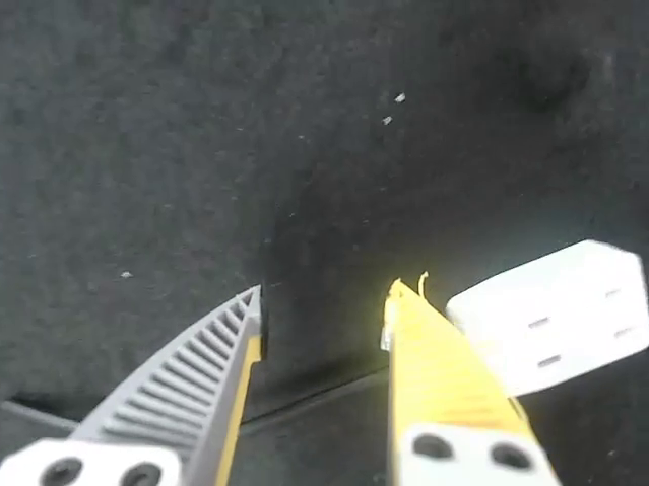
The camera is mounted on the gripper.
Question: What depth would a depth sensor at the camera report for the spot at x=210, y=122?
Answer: 12.6 centimeters

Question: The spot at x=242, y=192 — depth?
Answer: 13.0 centimeters

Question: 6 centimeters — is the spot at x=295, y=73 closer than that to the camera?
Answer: nope

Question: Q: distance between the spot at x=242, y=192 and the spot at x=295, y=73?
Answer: 3.6 centimeters

